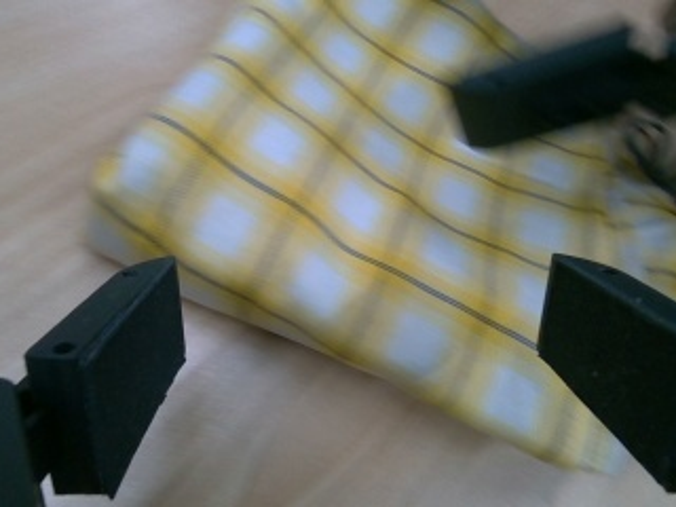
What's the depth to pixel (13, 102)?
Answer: 6.1 in.
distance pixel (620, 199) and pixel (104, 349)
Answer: 7.7 in.
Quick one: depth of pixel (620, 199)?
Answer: 7.4 in.
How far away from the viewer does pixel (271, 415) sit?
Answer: 5.3 in.
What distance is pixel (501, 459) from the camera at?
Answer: 5.8 in.
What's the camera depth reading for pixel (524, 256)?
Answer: 6.6 in.
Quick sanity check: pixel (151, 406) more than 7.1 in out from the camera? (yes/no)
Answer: No.
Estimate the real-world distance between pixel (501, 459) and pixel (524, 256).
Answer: 2.7 in.
